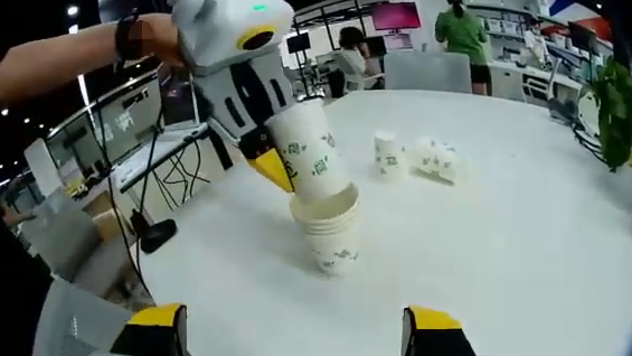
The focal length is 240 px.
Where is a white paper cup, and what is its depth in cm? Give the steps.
Pixel: (300, 132)
Edge pixels: (292, 108), (328, 195)
Size in pixels = sqrt((328 - 292)**2 + (195 - 108)**2) = 94 px
Real size ~ 8.0 cm
Depth = focal length * real size / size in pixels = 240 * 8.0 / 94 = 20.4 cm
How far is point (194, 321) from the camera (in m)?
0.261
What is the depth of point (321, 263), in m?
0.263
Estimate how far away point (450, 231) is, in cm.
26.9
